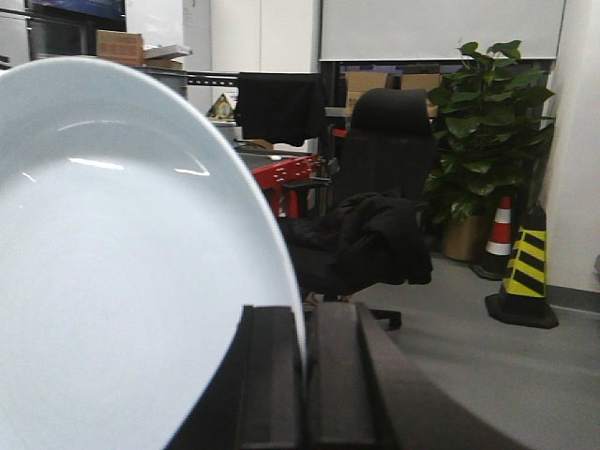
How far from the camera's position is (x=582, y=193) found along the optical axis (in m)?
2.346

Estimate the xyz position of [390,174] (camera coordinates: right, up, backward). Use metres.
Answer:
(0.397, 0.152, -2.026)

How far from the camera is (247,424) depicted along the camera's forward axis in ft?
0.244

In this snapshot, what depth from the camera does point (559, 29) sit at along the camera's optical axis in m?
2.873

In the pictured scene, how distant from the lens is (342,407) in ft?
0.267

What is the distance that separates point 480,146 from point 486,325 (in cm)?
104.4

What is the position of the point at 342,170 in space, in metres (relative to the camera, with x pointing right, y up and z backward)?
(0.199, 0.182, -2.140)

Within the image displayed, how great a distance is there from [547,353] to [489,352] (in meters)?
0.254

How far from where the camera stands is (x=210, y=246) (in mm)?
156

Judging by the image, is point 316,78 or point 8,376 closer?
point 8,376

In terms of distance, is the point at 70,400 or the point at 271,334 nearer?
the point at 271,334

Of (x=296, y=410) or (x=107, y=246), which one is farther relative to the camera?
(x=107, y=246)

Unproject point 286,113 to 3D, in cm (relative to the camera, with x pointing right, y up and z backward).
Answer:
(-6.8, 49.2, -237.7)

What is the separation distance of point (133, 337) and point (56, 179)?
6.7cm

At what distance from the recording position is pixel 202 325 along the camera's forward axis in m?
0.153

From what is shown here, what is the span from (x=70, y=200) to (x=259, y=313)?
0.105 meters

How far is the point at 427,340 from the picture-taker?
211.2 centimetres

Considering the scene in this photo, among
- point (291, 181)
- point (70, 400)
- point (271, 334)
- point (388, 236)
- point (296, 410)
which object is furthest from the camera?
point (291, 181)

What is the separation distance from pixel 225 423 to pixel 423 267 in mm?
1696

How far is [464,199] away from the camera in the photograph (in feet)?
9.237

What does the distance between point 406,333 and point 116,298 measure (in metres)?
2.157

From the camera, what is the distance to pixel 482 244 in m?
2.931

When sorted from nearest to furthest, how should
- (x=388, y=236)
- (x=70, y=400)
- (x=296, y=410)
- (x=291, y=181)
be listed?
(x=296, y=410)
(x=70, y=400)
(x=388, y=236)
(x=291, y=181)
